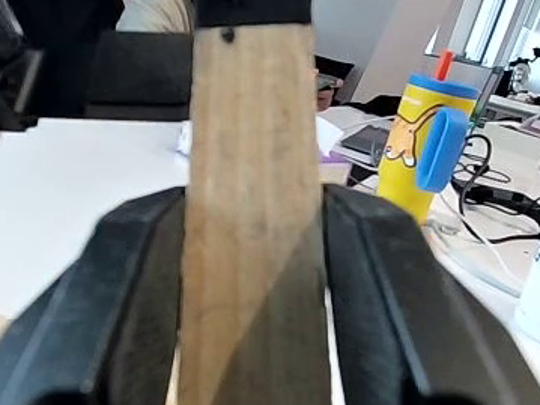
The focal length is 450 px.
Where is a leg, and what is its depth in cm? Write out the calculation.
Pixel: (248, 255)
Edge pixels: (184, 239), (321, 234)
Size in the image = √((321 - 184)² + (239 - 234)²) = 137 px
Actual size ≈ 2.8 cm
Distance from the camera = focal length · actual size / size in the image = 450 · 2.8 / 137 = 9.2 cm
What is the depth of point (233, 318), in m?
0.088
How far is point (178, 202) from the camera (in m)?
0.092
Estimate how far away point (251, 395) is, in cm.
8.4
